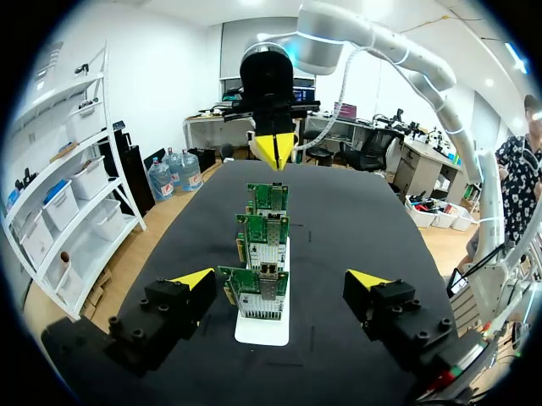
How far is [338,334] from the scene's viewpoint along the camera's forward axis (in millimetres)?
216

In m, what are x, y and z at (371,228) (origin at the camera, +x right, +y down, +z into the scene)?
(0.237, 0.057, 0.414)

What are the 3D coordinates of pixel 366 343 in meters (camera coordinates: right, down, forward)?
(0.138, 0.218, 0.195)

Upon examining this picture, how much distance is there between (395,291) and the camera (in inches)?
2.47

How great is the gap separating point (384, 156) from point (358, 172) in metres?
1.458

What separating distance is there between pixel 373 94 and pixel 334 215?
2.917m

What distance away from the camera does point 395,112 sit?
7.307 ft

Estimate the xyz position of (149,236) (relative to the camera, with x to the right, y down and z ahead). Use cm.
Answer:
(-117.8, 26.9, 128.9)

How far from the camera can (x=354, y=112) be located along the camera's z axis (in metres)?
2.253

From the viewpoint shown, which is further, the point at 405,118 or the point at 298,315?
the point at 405,118

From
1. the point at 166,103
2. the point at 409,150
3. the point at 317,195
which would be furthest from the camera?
the point at 166,103

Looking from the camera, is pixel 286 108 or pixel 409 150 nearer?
pixel 286 108

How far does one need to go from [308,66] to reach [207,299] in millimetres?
384

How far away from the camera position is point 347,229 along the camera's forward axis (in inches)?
16.28

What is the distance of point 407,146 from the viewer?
156.6 centimetres

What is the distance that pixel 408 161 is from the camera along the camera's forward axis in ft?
5.171

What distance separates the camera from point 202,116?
2.327m

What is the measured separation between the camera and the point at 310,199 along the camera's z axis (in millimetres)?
514

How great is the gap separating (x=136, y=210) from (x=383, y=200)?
1.780 m

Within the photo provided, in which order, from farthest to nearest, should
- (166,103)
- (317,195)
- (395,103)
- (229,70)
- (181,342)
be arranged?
(229,70) > (395,103) > (166,103) > (317,195) > (181,342)

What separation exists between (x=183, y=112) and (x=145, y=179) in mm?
1413

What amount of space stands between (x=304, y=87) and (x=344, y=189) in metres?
2.652

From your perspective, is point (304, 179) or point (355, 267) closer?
point (355, 267)
